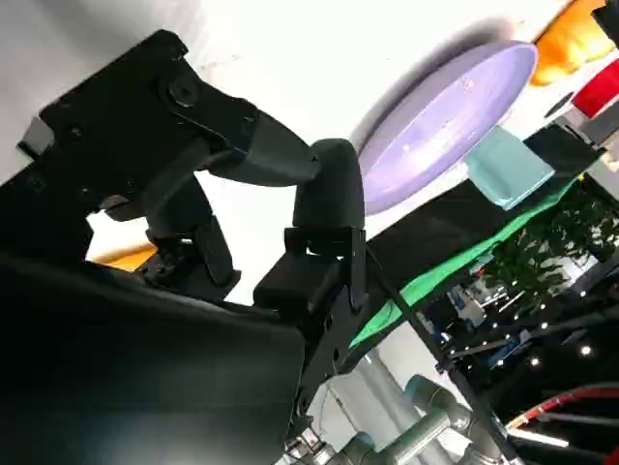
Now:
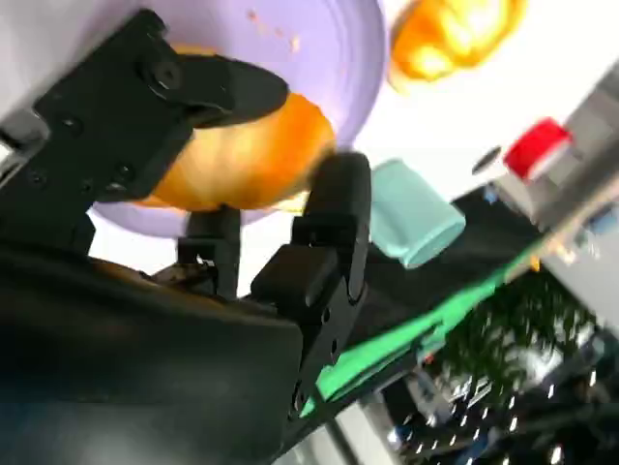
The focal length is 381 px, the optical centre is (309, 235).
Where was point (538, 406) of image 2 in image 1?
[570, 306]
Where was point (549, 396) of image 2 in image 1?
[582, 297]
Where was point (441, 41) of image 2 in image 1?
[565, 60]
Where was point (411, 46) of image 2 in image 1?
[541, 66]
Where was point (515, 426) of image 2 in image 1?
[546, 325]
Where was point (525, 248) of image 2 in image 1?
[580, 169]
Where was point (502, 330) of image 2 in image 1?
[538, 239]
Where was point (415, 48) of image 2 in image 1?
[544, 68]
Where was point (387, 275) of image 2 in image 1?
[454, 205]
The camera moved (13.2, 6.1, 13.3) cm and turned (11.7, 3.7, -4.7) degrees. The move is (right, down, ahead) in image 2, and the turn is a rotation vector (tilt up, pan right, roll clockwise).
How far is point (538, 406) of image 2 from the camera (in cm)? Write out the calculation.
Same point in image 1: (570, 306)
Lens distortion: small
With the camera's turn undone = (570, 306) rotated by (-11.7, -3.7, 4.7) degrees = (541, 407)
Parallax in x = 541 - 538 = 3 px, too small to triangulate
Depth by eye ~ 429.7 cm
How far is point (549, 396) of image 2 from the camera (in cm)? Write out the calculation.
Same point in image 1: (582, 297)
Lens distortion: small
With the camera's turn undone = (582, 297) rotated by (-11.7, -3.7, 4.7) degrees = (552, 398)
Parallax in x = 552 - 549 = 3 px, too small to triangulate
Depth by eye ~ 423.1 cm
